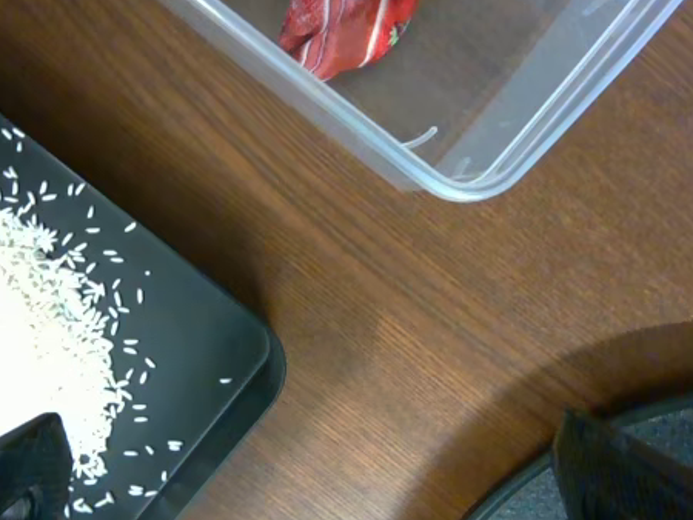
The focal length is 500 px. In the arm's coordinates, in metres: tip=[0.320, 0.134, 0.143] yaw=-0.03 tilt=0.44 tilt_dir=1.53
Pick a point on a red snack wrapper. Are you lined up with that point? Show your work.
Red snack wrapper: at (347, 22)
Where the gripper would land: (312, 323)
Gap right in the image ≈ 0.015 m
Gap up in the image ≈ 0.136 m
Image right, in the arm's axes = (cos(yaw), sin(yaw)) = (cos(-0.03), sin(-0.03)) = (1.000, -0.030)
Image up, in the arm's axes = (-sin(yaw), cos(yaw)) = (0.030, 1.000)
Move = gap right · image right + gap up · image up = 0.015 · (1.000, -0.030) + 0.136 · (0.030, 1.000) = (0.019, 0.136) m
Target = tip + move = (0.320, 0.134) + (0.019, 0.136) = (0.339, 0.270) m
Distance to move = √(0.019² + 0.136²) = 0.137 m
Lined up (within 0.02 m)? 0.137 ≥ 0.02, so no
